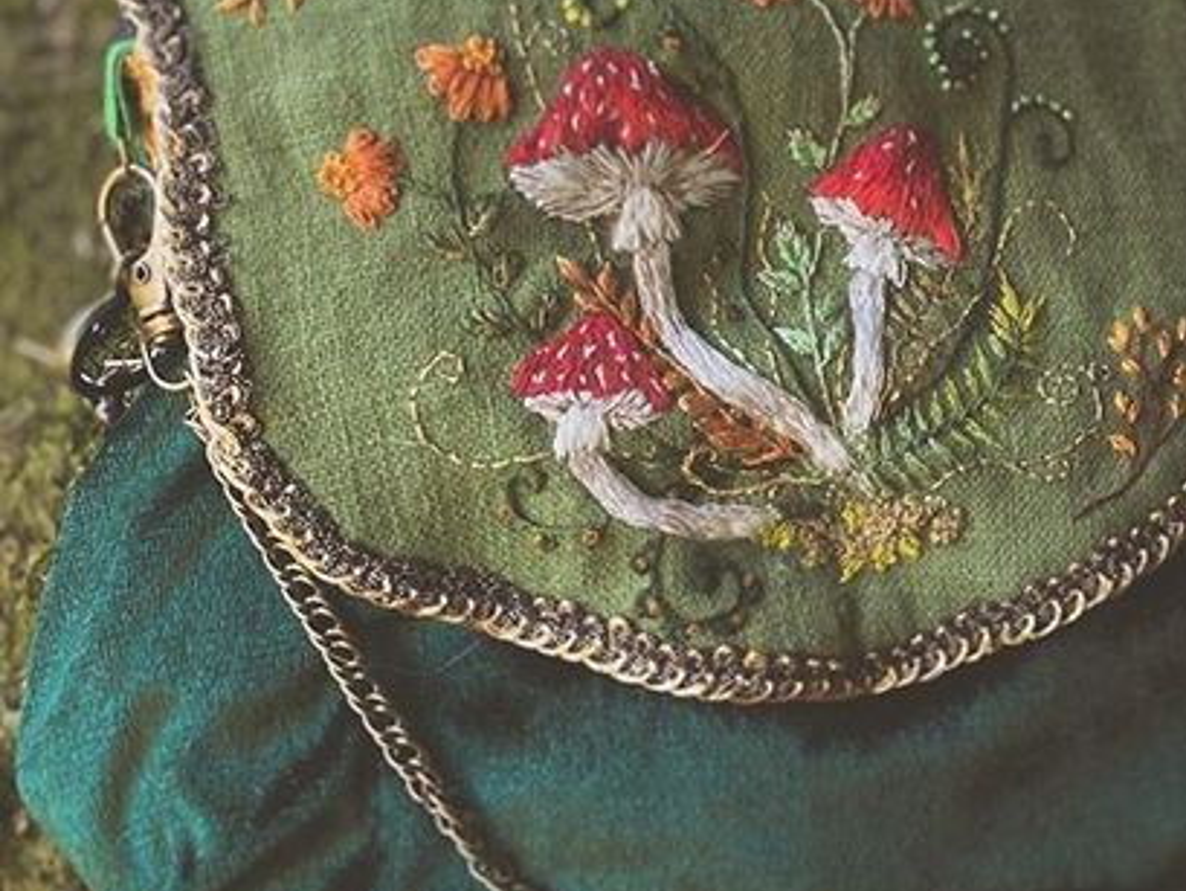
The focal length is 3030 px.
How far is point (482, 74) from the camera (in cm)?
50.2
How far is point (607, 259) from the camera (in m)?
0.501
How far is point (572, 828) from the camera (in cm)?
50.1
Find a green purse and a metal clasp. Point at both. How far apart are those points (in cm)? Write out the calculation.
Green purse: at (656, 457), depth: about 49.7 cm
Metal clasp: at (129, 303), depth: about 49.9 cm
Difference in the image plane: about 9.1 cm
Depth difference = 49.9 - 49.7 = 0.2 cm
Distance = sqrt(difference in the image plane^2 + depth difference^2) = sqrt(9.1^2 + 0.2^2) = 9.1 cm
